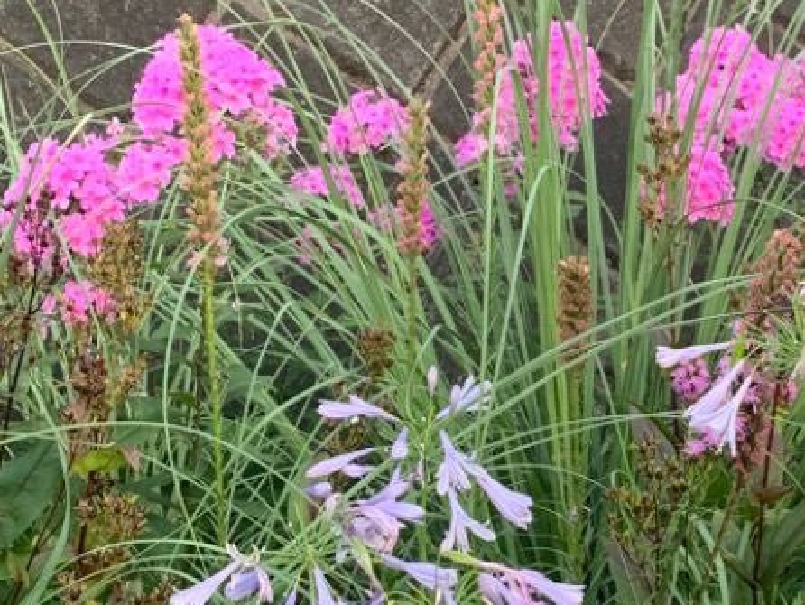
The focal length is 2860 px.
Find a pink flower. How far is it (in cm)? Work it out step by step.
Location: (224, 93)
Endpoints: (141, 78), (293, 114)
Span in pixels = √((293 − 141)² + (114 − 78)²) = 156 px
True span ≈ 7.3 cm
Depth = focal length × true span / span in pixels = 2860 × 7.3 / 156 = 133.8 cm
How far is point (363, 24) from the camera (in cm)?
182.6
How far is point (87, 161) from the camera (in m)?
1.250
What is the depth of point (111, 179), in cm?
127.4
